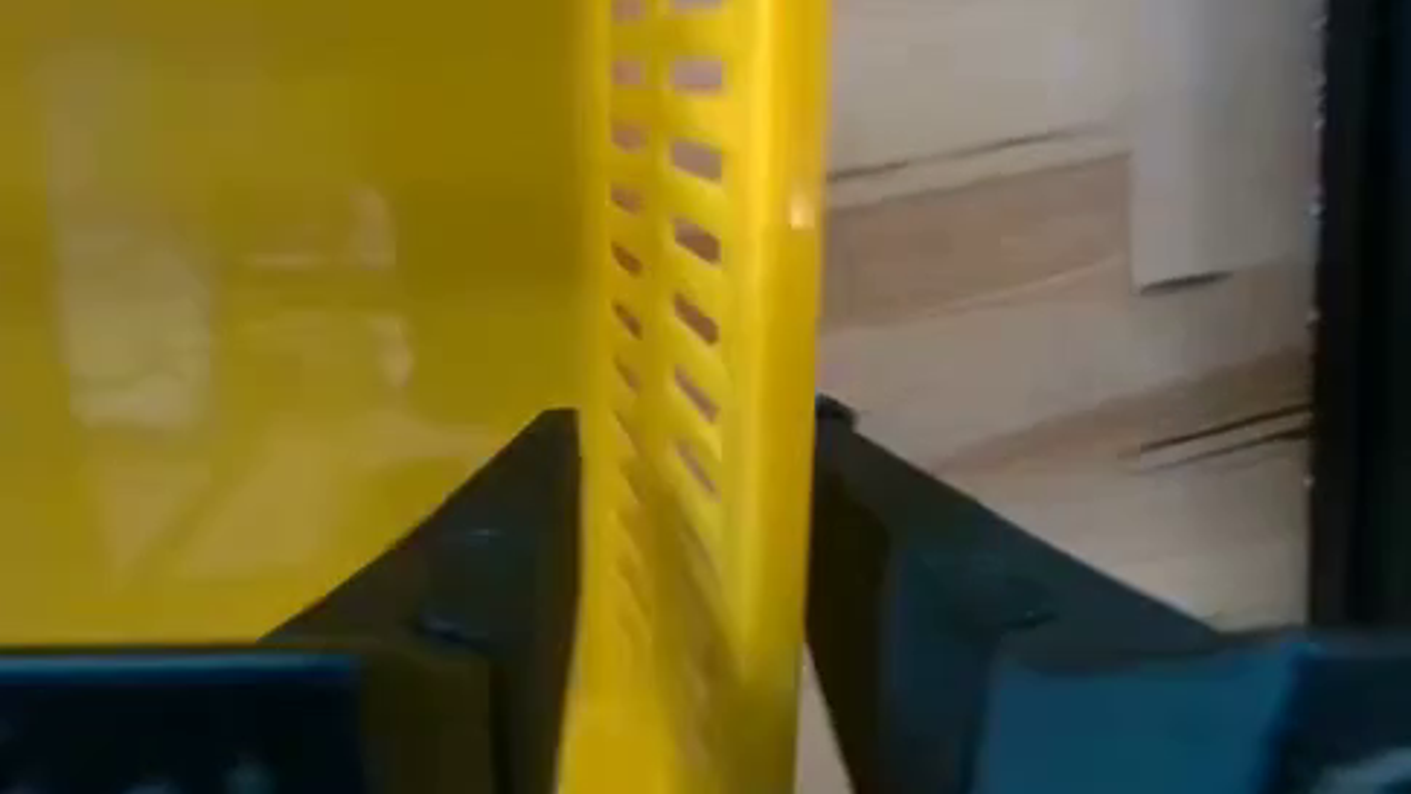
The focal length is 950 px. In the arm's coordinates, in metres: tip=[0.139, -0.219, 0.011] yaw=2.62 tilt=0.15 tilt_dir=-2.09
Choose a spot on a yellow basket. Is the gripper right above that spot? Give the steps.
Yellow basket: at (242, 88)
Where the gripper would land: (693, 446)
Offset right in the picture ≈ -0.055 m
Offset up in the picture ≈ 0.040 m
Picture right, in the arm's axes = (cos(yaw), sin(yaw)) = (cos(2.62), sin(2.62)) = (-0.867, 0.498)
Picture up, in the arm's axes = (-sin(yaw), cos(yaw)) = (-0.498, -0.867)
Move = offset right × picture right + offset up × picture up = -0.055 × (-0.867, 0.498) + 0.040 × (-0.498, -0.867) = (0.028, -0.062) m
New position = tip + move = (0.139, -0.219) + (0.028, -0.062) = (0.167, -0.281) m
Length of the move = √(0.028² + (-0.062)²) = 0.068 m
Lined up (within 0.02 m)? 0.068 ≥ 0.02, so no
